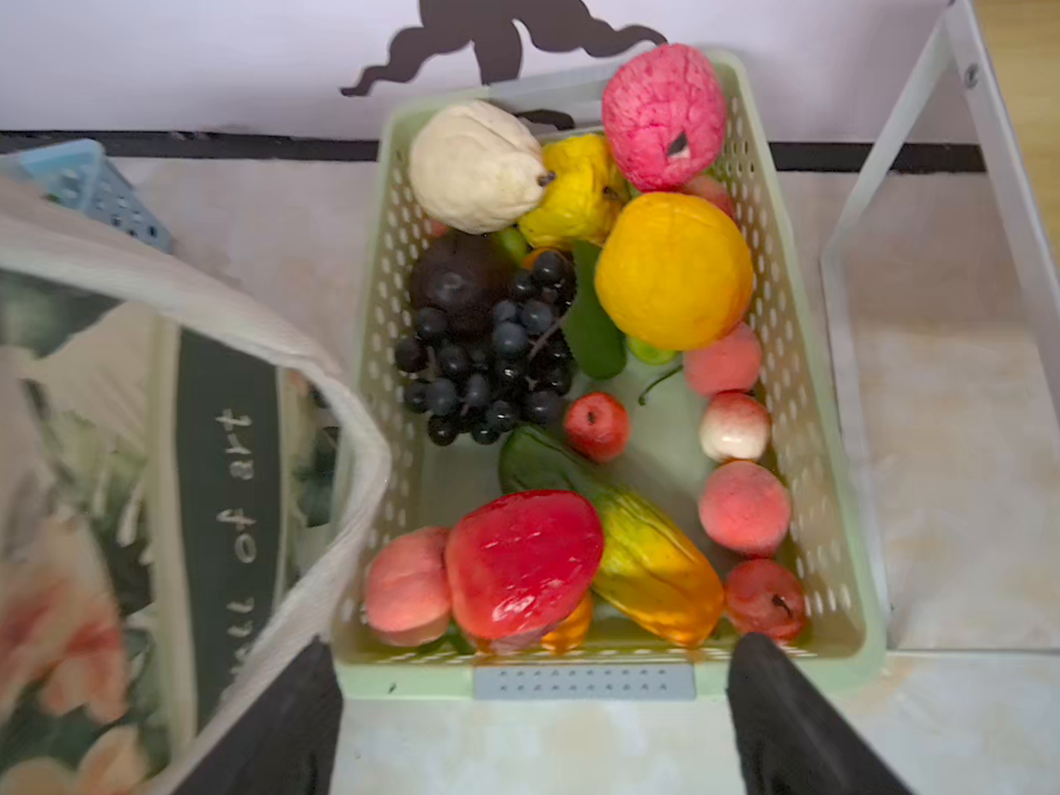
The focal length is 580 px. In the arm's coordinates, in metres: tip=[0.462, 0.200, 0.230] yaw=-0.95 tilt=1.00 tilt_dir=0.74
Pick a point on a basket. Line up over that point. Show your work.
Basket: at (838, 525)
Spot straight below the gripper: (595, 681)
Error right in the image ≈ 0.095 m
Error up in the image ≈ 0.047 m
Image right, in the arm's axes = (cos(yaw), sin(yaw)) = (cos(-0.95), sin(-0.95)) = (0.582, -0.813)
Image up, in the arm's axes = (-sin(yaw), cos(yaw)) = (0.813, 0.582)
Move = error right · image right + error up · image up = 0.095 · (0.582, -0.813) + 0.047 · (0.813, 0.582) = (0.094, -0.050) m
Goal = tip + move = (0.462, 0.200) + (0.094, -0.050) = (0.556, 0.150) m
Distance to move = √(0.094² + (-0.050)²) = 0.106 m
Lined up to begin with (within 0.02 m)? 0.106 ≥ 0.02, so no
